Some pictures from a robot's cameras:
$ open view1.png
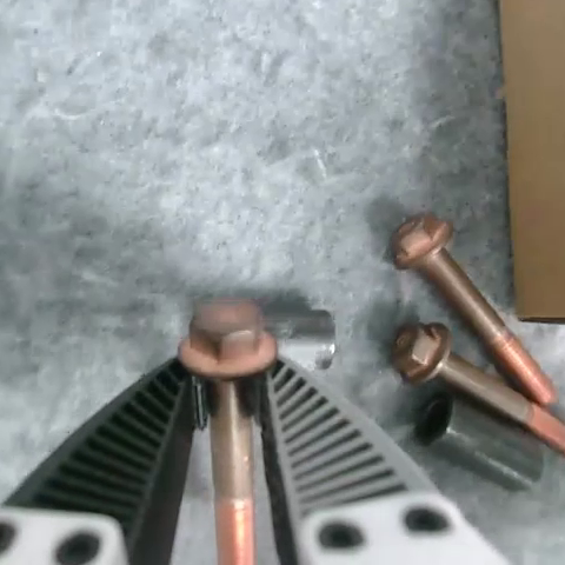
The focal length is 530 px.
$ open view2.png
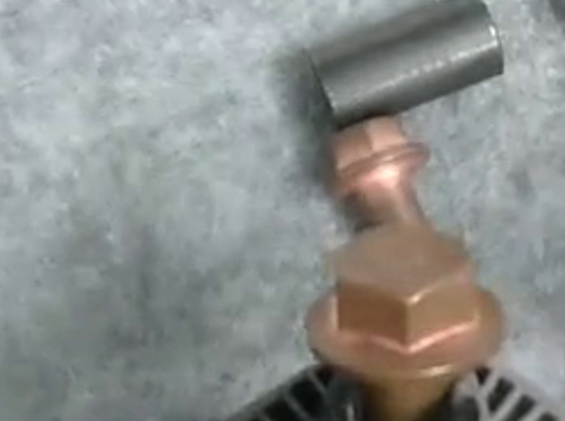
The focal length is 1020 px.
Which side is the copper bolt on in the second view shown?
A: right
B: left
A
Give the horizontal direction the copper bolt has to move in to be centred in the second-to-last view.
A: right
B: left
B
